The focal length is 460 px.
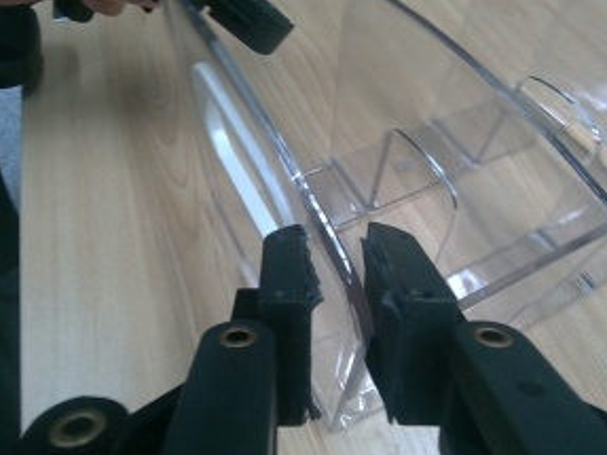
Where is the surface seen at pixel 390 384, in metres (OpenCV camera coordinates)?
(0.016, 0.028, 0.082)

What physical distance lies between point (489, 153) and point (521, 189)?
0.105 feet

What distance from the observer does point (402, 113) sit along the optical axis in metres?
0.322

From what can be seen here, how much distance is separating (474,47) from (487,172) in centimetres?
13.2

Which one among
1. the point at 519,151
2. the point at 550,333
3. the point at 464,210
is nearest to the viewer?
the point at 550,333

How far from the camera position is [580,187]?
28.6 cm

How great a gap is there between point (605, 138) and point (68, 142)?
0.360 m

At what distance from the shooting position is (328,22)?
387 mm

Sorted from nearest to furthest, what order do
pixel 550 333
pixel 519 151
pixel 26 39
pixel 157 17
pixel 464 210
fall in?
pixel 550 333, pixel 464 210, pixel 519 151, pixel 26 39, pixel 157 17

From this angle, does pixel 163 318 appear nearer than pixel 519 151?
Yes

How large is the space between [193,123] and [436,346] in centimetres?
27.7

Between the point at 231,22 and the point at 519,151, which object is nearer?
the point at 231,22

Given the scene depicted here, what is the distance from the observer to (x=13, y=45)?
31.4 cm

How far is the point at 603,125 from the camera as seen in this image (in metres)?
0.307

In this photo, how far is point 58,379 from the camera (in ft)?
0.721

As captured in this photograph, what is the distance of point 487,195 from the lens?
0.927 feet

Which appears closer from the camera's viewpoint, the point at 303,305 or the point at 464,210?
the point at 303,305

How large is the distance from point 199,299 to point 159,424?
18.3cm

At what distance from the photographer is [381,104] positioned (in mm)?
326

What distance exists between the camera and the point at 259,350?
67 millimetres

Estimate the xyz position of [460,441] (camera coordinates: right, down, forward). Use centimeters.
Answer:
(2.5, 3.4, 7.2)

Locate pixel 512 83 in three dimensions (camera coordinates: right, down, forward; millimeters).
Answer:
(155, -107, 344)

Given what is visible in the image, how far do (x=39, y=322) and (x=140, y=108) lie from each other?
165 mm
